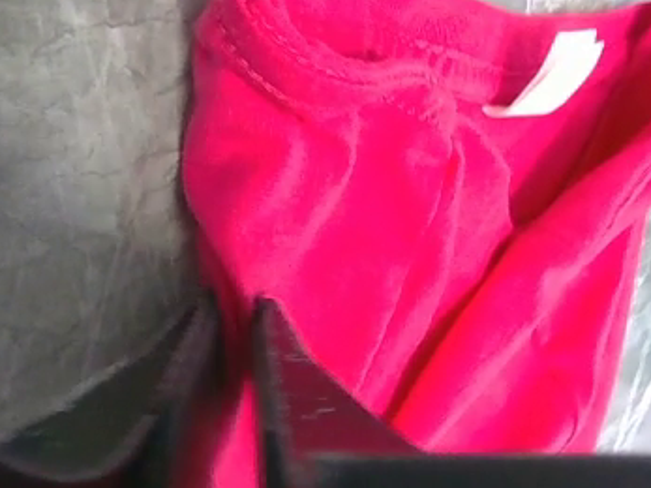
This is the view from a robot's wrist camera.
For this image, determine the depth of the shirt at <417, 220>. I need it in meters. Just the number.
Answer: 0.176
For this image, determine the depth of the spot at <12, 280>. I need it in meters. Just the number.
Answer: 0.121
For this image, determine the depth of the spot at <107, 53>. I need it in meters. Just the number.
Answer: 0.123
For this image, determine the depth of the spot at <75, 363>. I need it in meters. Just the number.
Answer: 0.135
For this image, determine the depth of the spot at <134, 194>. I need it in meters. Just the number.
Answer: 0.134
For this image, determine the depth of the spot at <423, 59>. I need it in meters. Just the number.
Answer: 0.175
